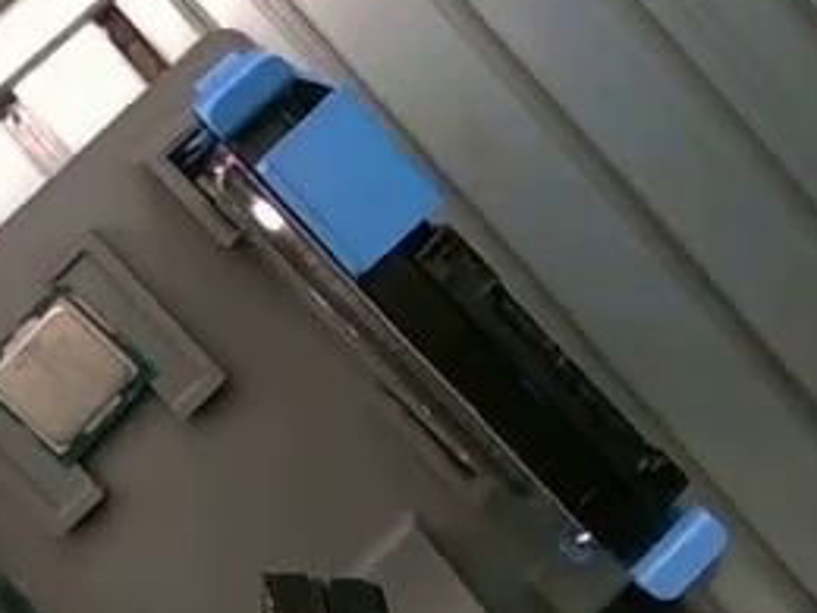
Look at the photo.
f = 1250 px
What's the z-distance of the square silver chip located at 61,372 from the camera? It's about 0.343 m away.
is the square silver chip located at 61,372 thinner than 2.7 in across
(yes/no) Yes.
